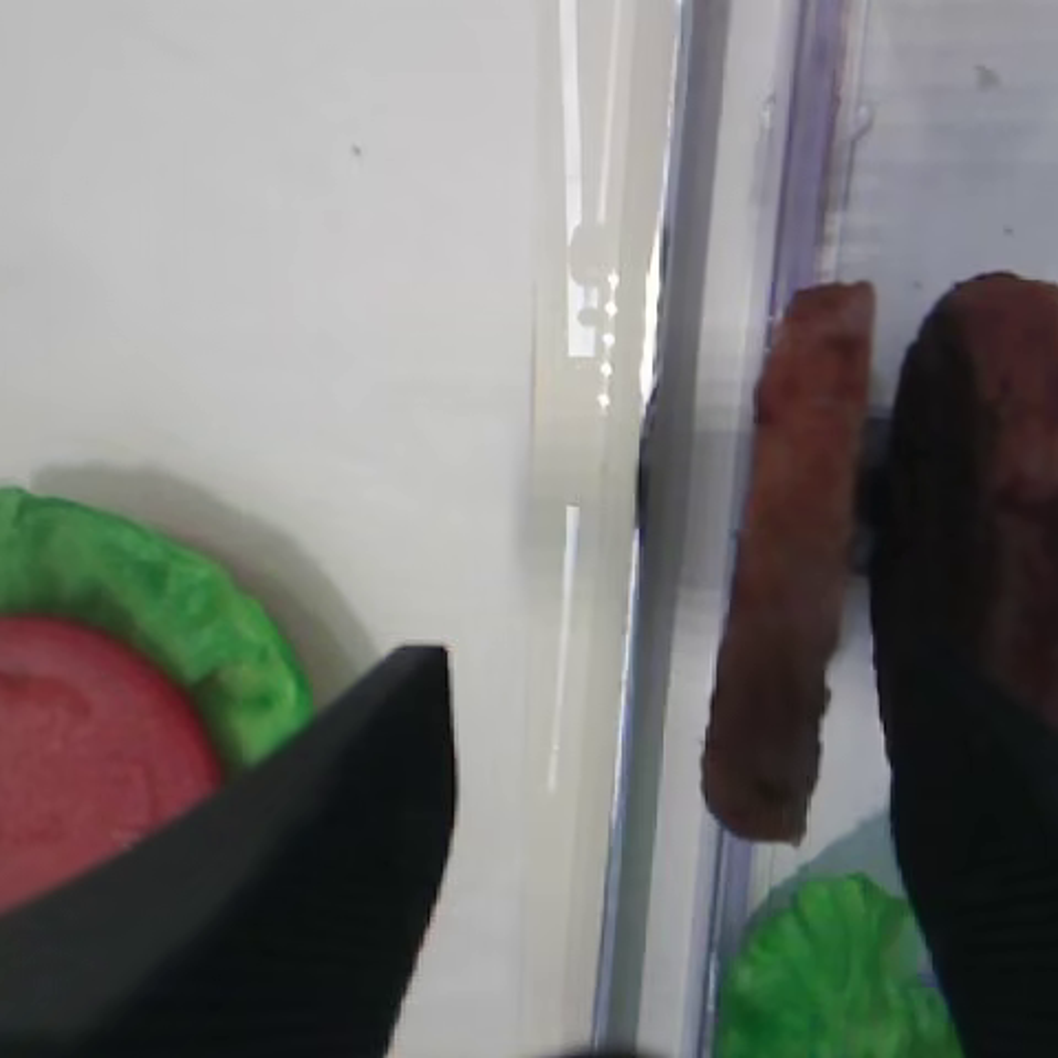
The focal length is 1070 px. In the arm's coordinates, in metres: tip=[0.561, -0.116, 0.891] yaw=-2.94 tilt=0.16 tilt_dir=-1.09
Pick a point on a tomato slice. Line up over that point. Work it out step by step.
Tomato slice: at (89, 750)
Where the gripper would land: (692, 501)
Gap right in the image ~ -0.113 m
Gap up in the image ~ -0.041 m
Image right, in the arm's axes = (cos(yaw), sin(yaw)) = (cos(-2.94), sin(-2.94)) = (-0.980, -0.200)
Image up, in the arm's axes = (-sin(yaw), cos(yaw)) = (0.200, -0.980)
Move = gap right * image right + gap up * image up = -0.113 * (-0.980, -0.200) + (-0.041) * (0.200, -0.980) = (0.103, 0.063) m
New position = tip + move = (0.561, -0.116) + (0.103, 0.063) = (0.664, -0.053) m
Length of the move = sqrt(0.103**2 + 0.063**2) = 0.121 m
Lined up before moving (within 0.02 m)? 0.121 >= 0.02, so no
